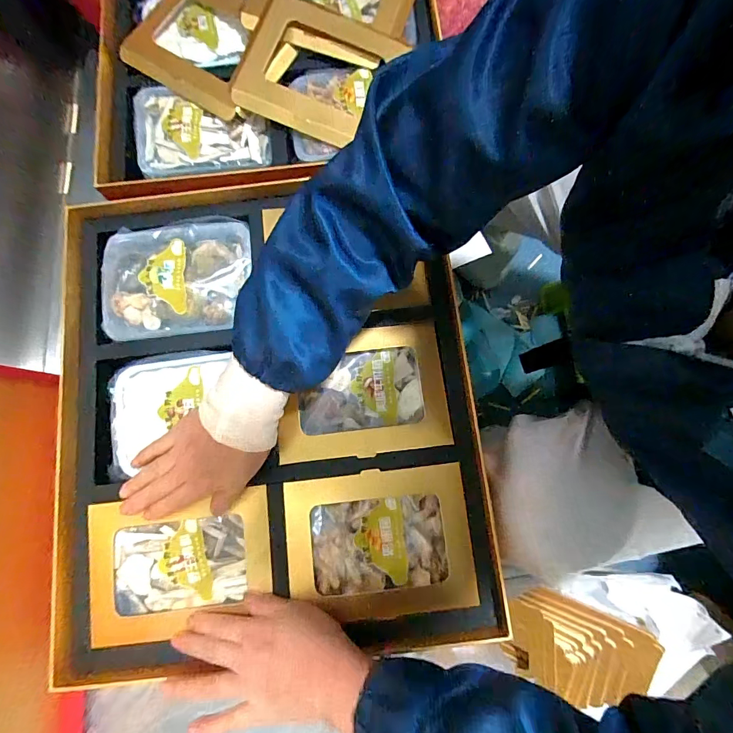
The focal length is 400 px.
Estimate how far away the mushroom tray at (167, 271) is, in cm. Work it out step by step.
Edge pixels: (100, 270), (251, 270)
True size ≈ 16.9 cm
Size in pixels = 251 − 100 = 151 px
Depth = focal length × true size / size in pixels = 400 × 16.9 / 151 = 44.8 cm
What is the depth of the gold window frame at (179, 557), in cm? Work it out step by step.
Edge pixels: (89, 567), (271, 567)
True size ≈ 17.8 cm
Size in pixels = 271 − 89 = 182 px
Depth = focal length × true size / size in pixels = 400 × 17.8 / 182 = 39.1 cm
